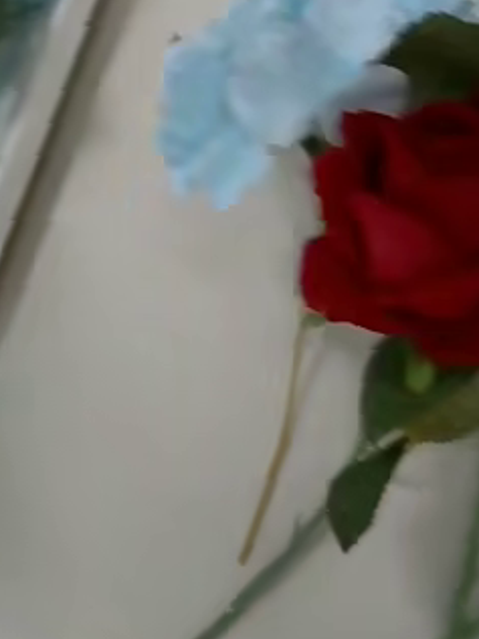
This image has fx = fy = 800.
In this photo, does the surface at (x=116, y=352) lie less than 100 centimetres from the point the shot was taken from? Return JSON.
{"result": true}

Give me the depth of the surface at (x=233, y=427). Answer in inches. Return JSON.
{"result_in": 16.5}

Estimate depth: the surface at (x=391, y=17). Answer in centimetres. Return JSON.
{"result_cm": 27.7}

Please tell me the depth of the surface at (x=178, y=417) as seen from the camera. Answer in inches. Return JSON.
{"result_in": 17.7}

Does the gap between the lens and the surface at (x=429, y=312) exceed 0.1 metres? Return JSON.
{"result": true}

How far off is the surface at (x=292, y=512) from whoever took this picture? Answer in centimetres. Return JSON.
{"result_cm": 38.1}

